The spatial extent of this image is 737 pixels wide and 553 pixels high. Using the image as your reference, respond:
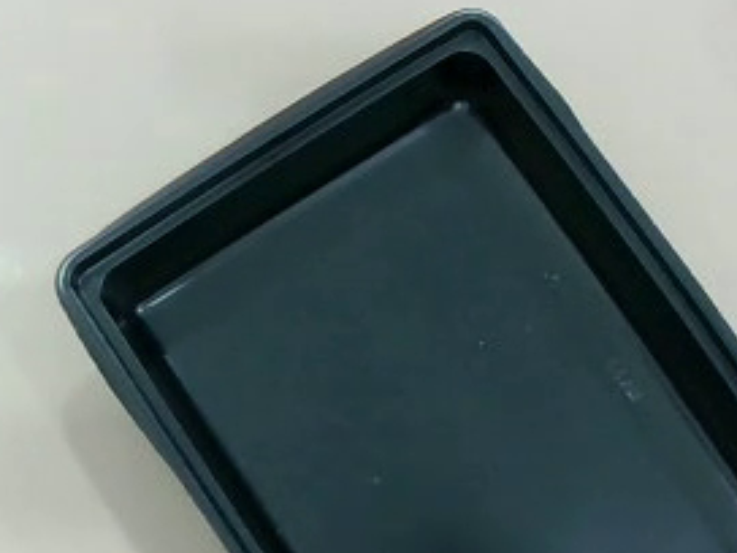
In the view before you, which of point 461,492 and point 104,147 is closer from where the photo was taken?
point 461,492

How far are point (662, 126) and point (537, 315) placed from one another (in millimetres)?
74

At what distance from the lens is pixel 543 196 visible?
274 mm

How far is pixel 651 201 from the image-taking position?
0.280m

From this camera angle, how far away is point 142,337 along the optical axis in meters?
0.258

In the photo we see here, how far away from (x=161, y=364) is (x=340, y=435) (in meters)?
0.051

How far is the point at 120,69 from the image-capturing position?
29.0 cm

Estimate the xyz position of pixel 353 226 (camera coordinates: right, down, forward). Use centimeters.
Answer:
(-0.4, -1.4, 27.3)

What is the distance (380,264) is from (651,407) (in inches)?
3.32

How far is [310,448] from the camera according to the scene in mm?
256

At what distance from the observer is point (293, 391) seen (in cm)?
26.0

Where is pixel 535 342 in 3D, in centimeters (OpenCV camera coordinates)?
(4.6, 1.7, 26.5)

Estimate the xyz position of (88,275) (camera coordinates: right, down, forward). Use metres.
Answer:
(-0.071, -0.001, 0.241)

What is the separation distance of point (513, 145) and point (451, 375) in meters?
0.067

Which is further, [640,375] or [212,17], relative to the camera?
[212,17]

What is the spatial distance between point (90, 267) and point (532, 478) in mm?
128

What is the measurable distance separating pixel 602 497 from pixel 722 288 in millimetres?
71

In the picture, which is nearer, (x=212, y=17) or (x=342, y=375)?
(x=342, y=375)

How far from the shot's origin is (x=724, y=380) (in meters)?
0.243

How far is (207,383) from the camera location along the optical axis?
26.0cm

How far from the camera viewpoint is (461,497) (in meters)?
0.254
